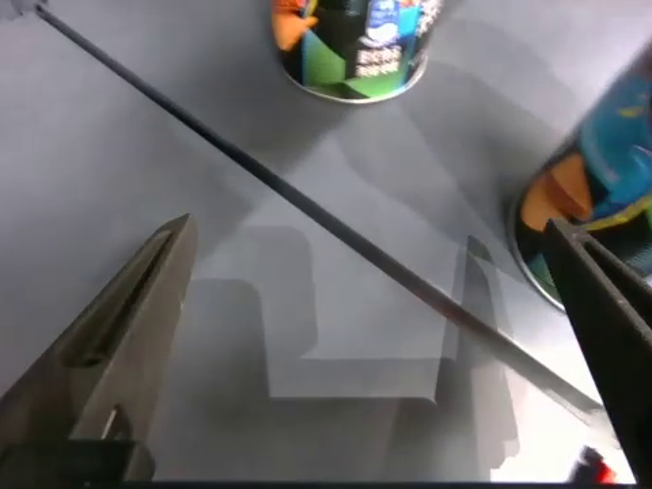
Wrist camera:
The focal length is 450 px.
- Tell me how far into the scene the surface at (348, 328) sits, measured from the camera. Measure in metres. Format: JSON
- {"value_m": 0.144}
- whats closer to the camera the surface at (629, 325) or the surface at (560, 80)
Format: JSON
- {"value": "surface at (629, 325)"}
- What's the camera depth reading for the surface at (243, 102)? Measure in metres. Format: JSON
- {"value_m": 0.186}
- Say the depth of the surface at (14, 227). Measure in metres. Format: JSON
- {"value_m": 0.158}
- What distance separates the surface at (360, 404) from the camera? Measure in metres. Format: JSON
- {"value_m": 0.133}
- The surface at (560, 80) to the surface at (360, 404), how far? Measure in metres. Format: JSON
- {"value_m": 0.164}
